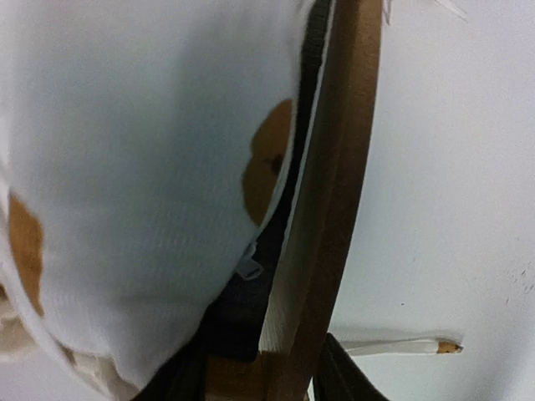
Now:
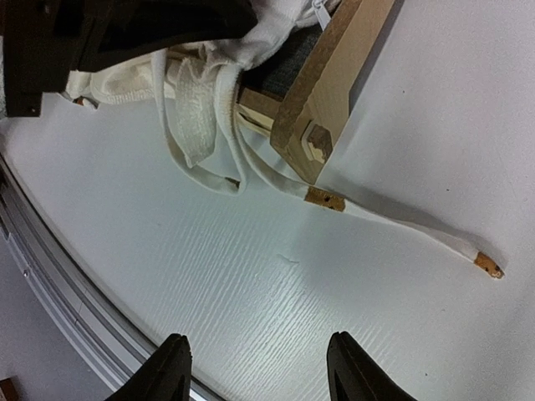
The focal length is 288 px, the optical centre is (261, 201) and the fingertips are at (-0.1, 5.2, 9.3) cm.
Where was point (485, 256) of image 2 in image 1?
[444, 343]
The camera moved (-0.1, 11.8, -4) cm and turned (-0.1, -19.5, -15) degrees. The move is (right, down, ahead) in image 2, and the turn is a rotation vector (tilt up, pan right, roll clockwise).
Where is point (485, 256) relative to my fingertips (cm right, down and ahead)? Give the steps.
In image 1: (444, 343)
Lens distortion: too large to triangulate
Estimated depth ~ 16.7 cm
Right of the camera ~ 16.7 cm
Down from the camera ~ 4.2 cm
Offset = (right, down, depth) - fingertips = (16.7, 4.2, 16.7) - (-0.1, 5.2, 9.3) = (16.8, -1.0, 7.4) cm
Is that point where the fingertips would close? no
